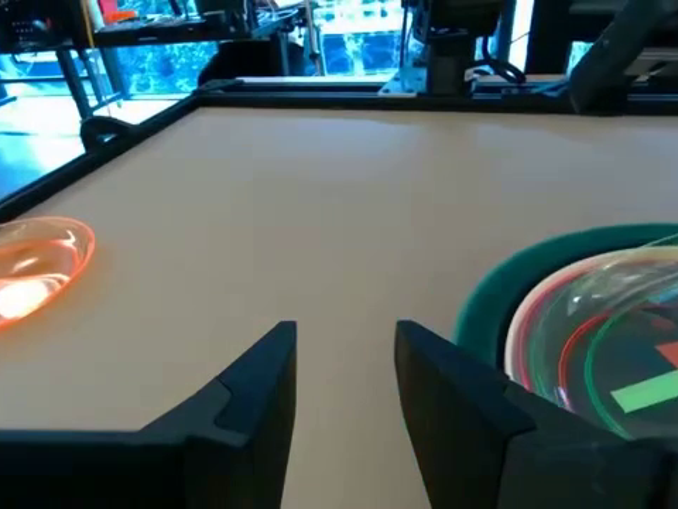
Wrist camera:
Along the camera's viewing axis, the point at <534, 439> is 58 millimetres out.
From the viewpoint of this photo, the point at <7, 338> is 293 millimetres away.
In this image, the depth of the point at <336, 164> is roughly 477 millimetres.
